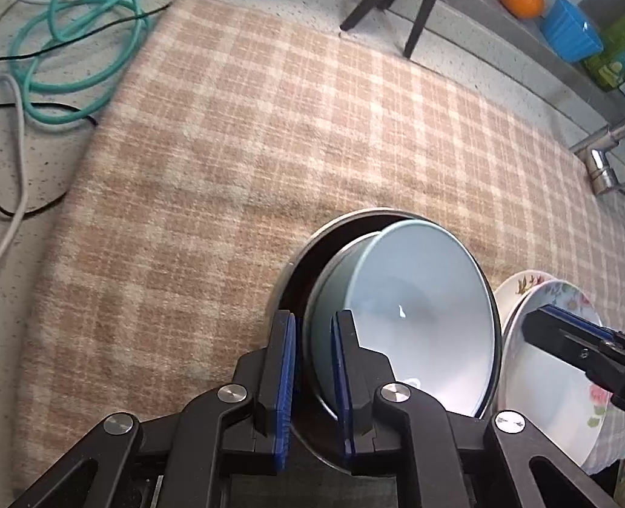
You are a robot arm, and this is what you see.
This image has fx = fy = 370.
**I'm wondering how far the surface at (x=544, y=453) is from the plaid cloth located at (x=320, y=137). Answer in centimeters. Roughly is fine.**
I get 26 cm.

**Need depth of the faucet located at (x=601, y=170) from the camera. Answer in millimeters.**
411 mm.

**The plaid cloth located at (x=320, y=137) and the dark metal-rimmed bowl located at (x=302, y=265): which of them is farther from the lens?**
The plaid cloth is the farther one.

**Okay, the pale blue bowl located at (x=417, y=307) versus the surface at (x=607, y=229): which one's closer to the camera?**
Looks like the pale blue bowl located at (x=417, y=307).

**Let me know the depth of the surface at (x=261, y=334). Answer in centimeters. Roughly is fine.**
I'd estimate 23 cm.

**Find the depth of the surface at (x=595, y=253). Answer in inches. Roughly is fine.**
Around 16 in.

